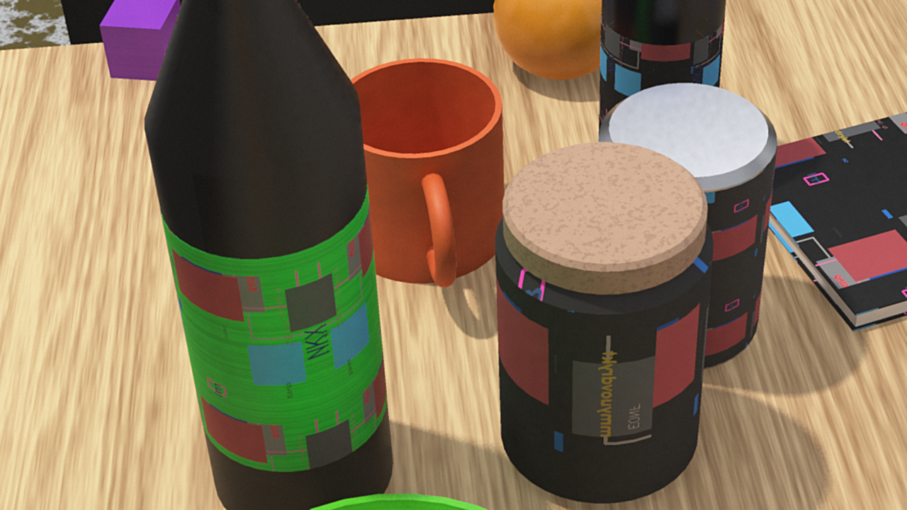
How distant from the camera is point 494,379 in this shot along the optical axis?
0.747 m

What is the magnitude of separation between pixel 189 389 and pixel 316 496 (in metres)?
0.109

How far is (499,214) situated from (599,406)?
17.9cm

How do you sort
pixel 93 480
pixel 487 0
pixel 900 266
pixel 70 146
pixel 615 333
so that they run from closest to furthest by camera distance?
pixel 615 333 < pixel 93 480 < pixel 900 266 < pixel 70 146 < pixel 487 0

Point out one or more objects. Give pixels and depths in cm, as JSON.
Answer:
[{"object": "jar", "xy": [602, 320], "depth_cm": 61.5}, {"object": "mug", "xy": [434, 180], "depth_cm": 74.8}]

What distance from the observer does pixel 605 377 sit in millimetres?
634

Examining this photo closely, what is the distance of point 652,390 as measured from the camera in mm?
644

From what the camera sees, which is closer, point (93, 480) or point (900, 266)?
point (93, 480)

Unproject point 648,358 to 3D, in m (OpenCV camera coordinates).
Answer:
(0.073, 0.039, 0.631)

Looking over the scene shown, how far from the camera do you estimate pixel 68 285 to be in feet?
2.647

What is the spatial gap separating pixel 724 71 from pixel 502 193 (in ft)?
0.617

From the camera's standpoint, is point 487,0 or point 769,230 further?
point 487,0

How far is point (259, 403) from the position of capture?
0.632m

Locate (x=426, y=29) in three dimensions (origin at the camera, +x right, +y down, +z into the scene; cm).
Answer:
(-1.6, -13.0, 96.5)

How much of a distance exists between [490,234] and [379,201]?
0.061 m

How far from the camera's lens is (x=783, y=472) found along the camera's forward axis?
0.699 metres

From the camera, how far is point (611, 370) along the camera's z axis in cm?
63.2

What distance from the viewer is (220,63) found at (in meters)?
0.550
